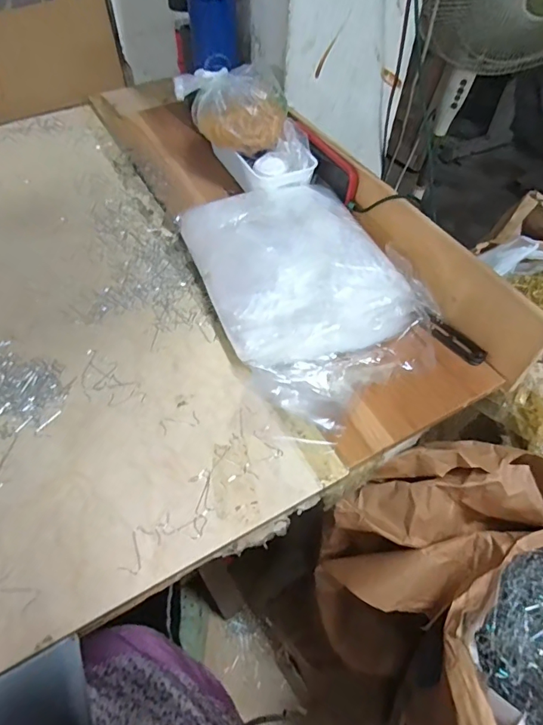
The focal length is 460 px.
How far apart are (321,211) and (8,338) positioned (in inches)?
14.75

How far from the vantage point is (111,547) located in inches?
14.61

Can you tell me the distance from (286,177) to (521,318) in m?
0.322

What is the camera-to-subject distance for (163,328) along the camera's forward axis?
1.654ft

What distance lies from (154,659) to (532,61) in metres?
1.219

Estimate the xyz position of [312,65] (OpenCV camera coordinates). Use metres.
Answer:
(0.055, -0.400, 0.627)

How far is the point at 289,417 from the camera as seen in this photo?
1.444 feet

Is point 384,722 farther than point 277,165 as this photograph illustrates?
Yes

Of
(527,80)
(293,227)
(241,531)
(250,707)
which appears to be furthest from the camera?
(527,80)

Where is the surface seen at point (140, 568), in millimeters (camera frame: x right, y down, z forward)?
(-102, 161, 362)

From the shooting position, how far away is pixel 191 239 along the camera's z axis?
0.542 meters

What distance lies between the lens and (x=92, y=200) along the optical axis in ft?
2.073

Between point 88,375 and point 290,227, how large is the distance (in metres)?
0.265

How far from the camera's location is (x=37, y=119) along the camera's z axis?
0.765 meters

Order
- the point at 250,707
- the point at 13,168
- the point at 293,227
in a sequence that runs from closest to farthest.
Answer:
the point at 293,227 → the point at 13,168 → the point at 250,707

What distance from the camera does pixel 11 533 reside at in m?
0.378

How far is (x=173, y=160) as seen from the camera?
0.690 m

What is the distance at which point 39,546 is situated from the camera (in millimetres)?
371

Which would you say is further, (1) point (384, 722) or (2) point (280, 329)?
(1) point (384, 722)

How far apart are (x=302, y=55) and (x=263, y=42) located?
0.064 meters

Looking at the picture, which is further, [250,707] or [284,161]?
[250,707]

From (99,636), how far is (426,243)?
1.881ft

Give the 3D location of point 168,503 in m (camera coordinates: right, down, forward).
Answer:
(-0.087, 0.119, 0.393)
